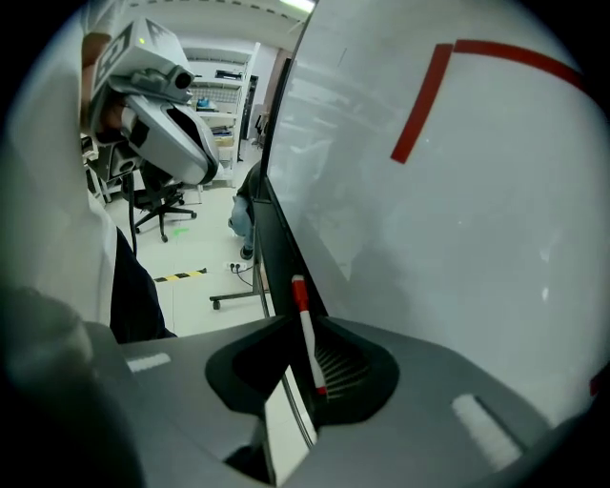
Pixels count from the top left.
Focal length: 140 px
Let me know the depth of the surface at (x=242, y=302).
82.7 centimetres.

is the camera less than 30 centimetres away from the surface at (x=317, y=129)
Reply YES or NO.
YES.

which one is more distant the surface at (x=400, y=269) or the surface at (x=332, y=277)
The surface at (x=332, y=277).

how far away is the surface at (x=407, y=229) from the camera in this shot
6.3 centimetres.

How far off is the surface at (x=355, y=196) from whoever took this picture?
9.4 centimetres.

